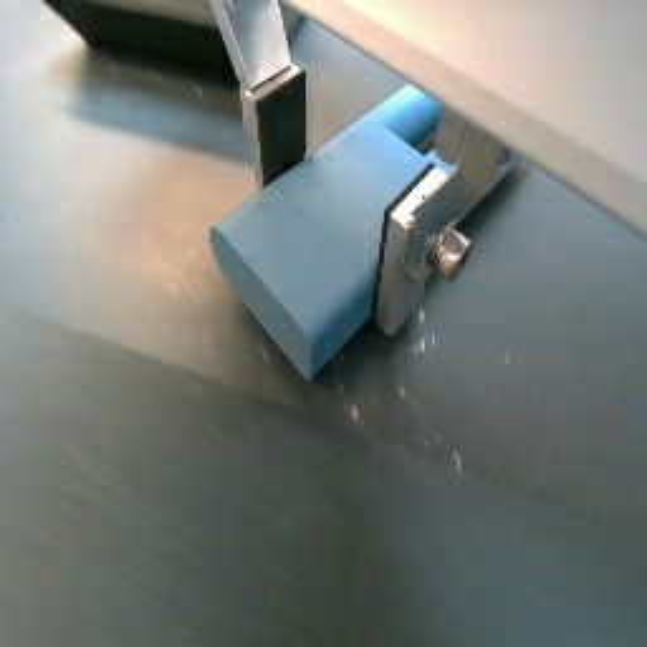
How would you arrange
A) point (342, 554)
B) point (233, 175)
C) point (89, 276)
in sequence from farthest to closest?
point (233, 175)
point (89, 276)
point (342, 554)

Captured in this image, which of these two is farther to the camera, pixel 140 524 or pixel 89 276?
pixel 89 276

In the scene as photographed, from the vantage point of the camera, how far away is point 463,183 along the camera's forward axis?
11.0 cm

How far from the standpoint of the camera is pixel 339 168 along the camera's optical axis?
15.3cm

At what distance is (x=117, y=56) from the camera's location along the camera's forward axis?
0.763 feet

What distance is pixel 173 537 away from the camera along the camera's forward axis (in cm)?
11.2

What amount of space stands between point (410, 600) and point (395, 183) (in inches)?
4.13

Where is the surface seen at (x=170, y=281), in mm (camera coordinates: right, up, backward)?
(-57, 12, -154)

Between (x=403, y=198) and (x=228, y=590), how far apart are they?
9.6 centimetres

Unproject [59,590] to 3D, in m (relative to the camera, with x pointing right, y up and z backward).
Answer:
(-0.069, -0.054, -0.105)

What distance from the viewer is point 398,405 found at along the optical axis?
5.20 inches

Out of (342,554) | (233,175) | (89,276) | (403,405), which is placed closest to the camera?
(342,554)

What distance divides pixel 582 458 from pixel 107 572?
0.145 meters

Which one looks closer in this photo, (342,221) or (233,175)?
(342,221)

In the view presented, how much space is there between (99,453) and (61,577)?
0.027 meters

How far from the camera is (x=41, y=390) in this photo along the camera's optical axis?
0.433 feet

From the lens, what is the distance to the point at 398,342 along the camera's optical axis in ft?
0.472

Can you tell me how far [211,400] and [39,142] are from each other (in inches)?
5.81

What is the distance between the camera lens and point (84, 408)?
129 millimetres

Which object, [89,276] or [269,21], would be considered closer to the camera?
[269,21]

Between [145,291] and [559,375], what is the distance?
155 mm

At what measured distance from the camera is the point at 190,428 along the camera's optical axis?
12.7 cm

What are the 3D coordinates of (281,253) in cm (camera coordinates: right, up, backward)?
(-1.1, 1.7, -13.1)
